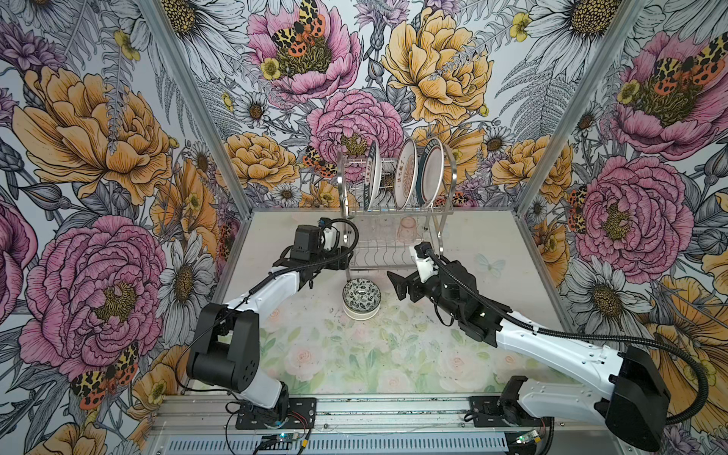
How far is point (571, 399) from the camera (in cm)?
52.9
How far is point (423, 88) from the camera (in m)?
0.910
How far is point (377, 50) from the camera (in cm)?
83.2
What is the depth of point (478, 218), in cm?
123.5
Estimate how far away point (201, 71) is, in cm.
86.3
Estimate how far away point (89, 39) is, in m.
0.582
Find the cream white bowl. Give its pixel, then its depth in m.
(368, 315), 0.861 m
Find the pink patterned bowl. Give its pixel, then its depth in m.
(360, 294), 0.924 m
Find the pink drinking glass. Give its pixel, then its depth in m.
(405, 229), 1.031 m
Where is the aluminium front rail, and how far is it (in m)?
(336, 412), 0.766 m
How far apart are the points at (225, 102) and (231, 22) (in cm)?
23.6
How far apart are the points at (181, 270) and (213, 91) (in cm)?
56.4
